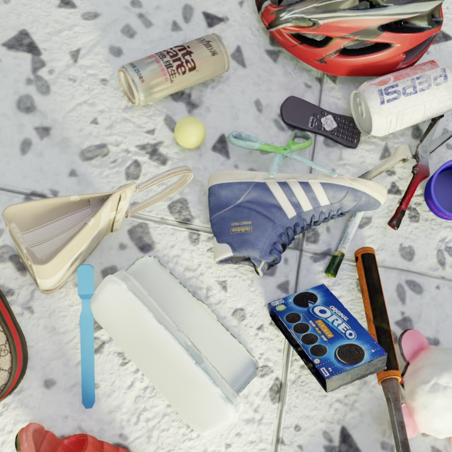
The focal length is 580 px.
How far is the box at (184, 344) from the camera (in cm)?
67.2
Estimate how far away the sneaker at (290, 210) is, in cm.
72.1
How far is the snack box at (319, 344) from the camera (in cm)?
69.0
